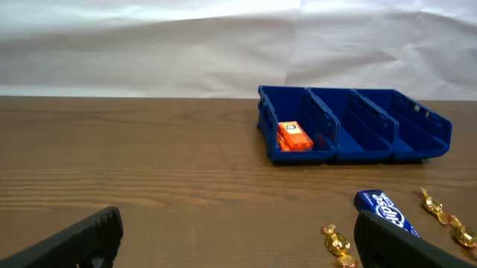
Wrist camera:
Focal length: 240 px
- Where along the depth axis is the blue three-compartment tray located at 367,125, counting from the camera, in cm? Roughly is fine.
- Around 44 centimetres.
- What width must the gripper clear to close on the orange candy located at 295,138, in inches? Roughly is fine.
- It's about 2 inches across.
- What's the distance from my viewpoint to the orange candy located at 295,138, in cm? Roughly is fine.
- Maybe 39 centimetres.
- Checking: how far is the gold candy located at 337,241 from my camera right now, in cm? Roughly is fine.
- 27 centimetres.
